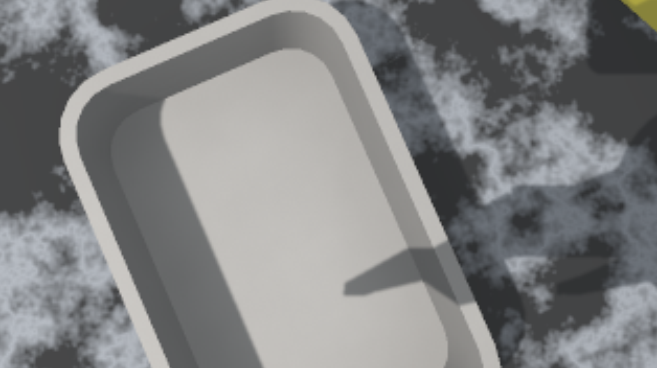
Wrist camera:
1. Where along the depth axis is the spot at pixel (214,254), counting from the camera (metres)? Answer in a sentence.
Measured from the camera, the spot at pixel (214,254) is 0.273 m away.
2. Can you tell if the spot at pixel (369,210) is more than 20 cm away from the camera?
yep
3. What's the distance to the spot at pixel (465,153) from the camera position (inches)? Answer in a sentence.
In camera coordinates, the spot at pixel (465,153) has a depth of 11.3 in.
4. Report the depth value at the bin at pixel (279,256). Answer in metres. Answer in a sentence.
The camera sees the bin at pixel (279,256) at a depth of 0.275 m.
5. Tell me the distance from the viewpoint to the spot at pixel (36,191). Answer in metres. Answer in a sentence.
The z-distance from the camera to the spot at pixel (36,191) is 0.272 m.
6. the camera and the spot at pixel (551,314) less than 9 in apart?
nope
